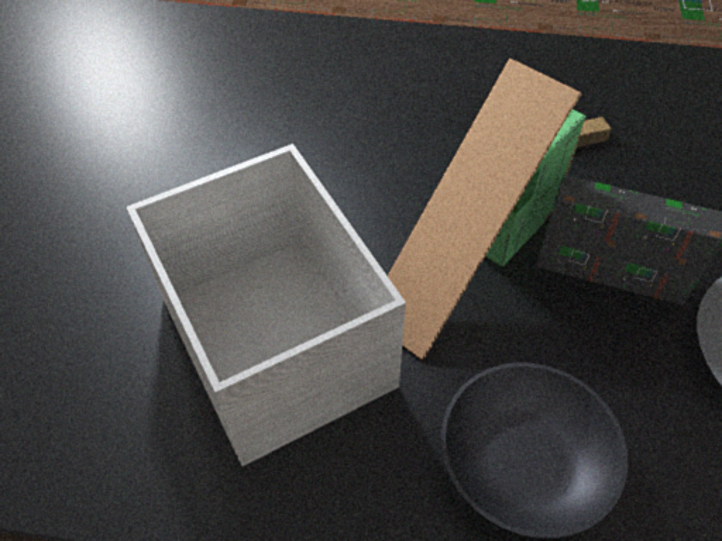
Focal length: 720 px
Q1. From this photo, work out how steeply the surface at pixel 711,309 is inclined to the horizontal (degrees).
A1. approx. 13 deg

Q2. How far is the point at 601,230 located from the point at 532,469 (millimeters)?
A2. approx. 188 mm

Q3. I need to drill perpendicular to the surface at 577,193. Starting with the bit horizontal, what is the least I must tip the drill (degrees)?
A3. approx. 90 deg

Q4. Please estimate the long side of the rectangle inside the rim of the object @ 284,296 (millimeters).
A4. approx. 155 mm

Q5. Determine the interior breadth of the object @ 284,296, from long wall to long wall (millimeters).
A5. approx. 120 mm

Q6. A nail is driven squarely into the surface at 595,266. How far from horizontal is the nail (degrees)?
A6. approx. 0 deg

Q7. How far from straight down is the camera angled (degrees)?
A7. approx. 37 deg

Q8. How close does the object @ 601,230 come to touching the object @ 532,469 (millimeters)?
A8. approx. 111 mm

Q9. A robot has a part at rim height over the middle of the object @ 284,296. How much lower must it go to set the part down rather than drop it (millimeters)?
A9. approx. 109 mm

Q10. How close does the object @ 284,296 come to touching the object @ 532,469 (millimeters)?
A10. approx. 43 mm

